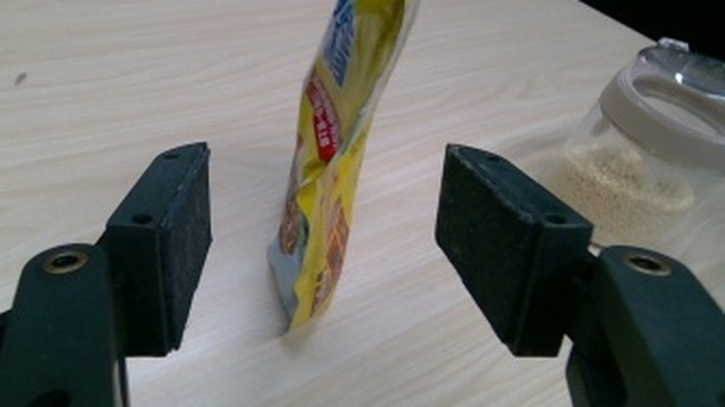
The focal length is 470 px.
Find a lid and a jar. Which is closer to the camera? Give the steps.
Lid: at (676, 100), depth ≈ 27.6 cm
Jar: at (657, 143), depth ≈ 25.0 cm
Depths: 25.0 < 27.6
Answer: jar
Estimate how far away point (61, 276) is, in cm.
6.8
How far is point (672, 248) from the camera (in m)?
0.31
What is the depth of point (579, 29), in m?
0.57
